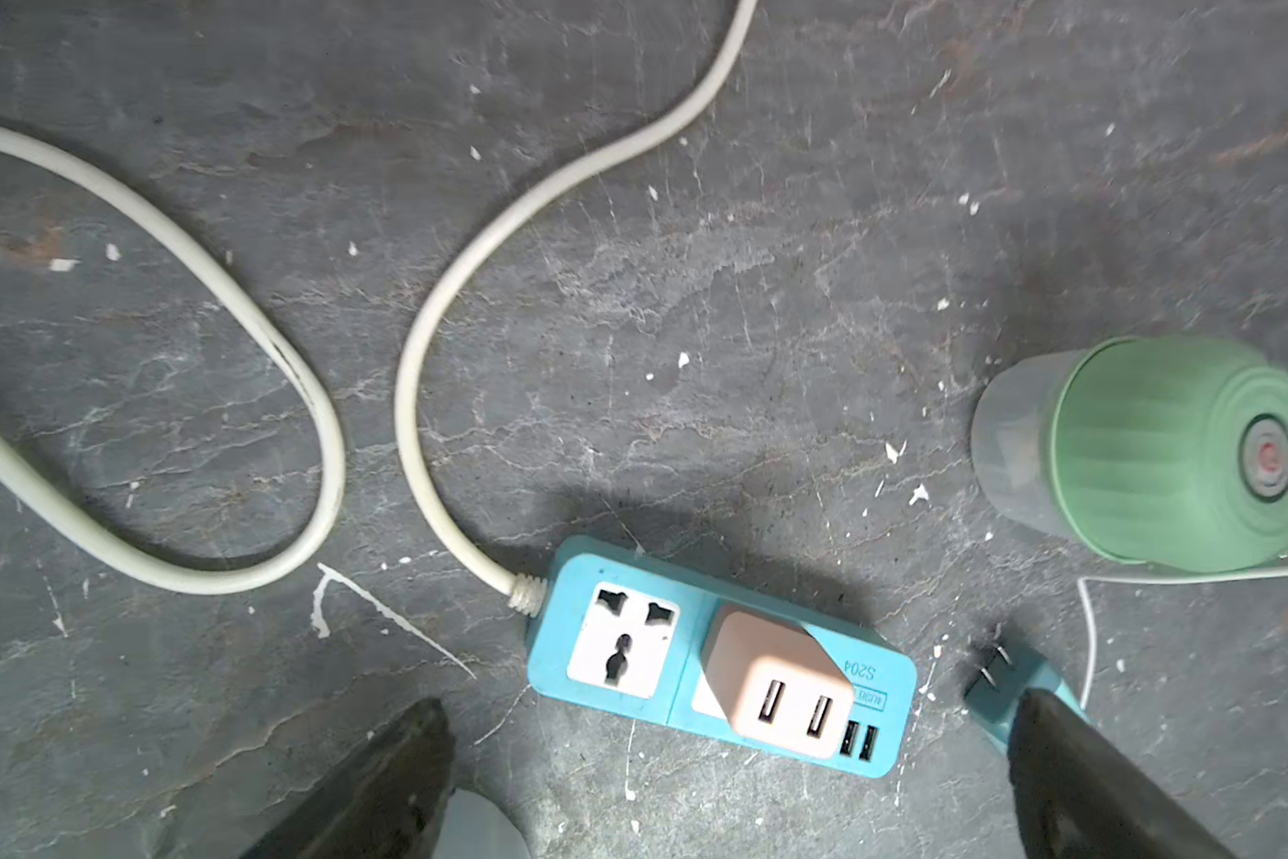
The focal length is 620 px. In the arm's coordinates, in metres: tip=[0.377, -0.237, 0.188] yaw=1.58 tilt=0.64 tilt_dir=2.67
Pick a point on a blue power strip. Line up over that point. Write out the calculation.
Blue power strip: at (591, 565)
Going straight down, the gripper lands at: (610, 567)
Gap right in the image ≈ -0.007 m
Gap up in the image ≈ 0.001 m
Image right, in the arm's axes = (cos(yaw), sin(yaw)) = (cos(1.58), sin(1.58)) = (-0.009, 1.000)
Image up, in the arm's axes = (-sin(yaw), cos(yaw)) = (-1.000, -0.009)
Move = gap right × image right + gap up × image up = -0.007 × (-0.009, 1.000) + 0.001 × (-1.000, -0.009) = (-0.001, -0.007) m
Goal = tip + move = (0.377, -0.237) + (-0.001, -0.007) = (0.376, -0.244) m
Distance to move = √((-0.001)² + (-0.007)²) = 0.007 m
Already lined up (within 0.02 m)? 0.007 < 0.02, so yes
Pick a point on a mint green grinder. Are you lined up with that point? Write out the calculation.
Mint green grinder: at (1148, 447)
Going straight down, the gripper lands at: (610, 567)
Gap right in the image ≈ 0.183 m
Gap up in the image ≈ 0.040 m
Image right, in the arm's axes = (cos(yaw), sin(yaw)) = (cos(1.58), sin(1.58)) = (-0.009, 1.000)
Image up, in the arm's axes = (-sin(yaw), cos(yaw)) = (-1.000, -0.009)
Move = gap right × image right + gap up × image up = 0.183 × (-0.009, 1.000) + 0.040 × (-1.000, -0.009) = (-0.042, 0.183) m
Goal = tip + move = (0.377, -0.237) + (-0.042, 0.183) = (0.335, -0.054) m
Distance to move = √((-0.042)² + 0.183²) = 0.188 m
Lined up (within 0.02 m)? 0.188 ≥ 0.02, so no
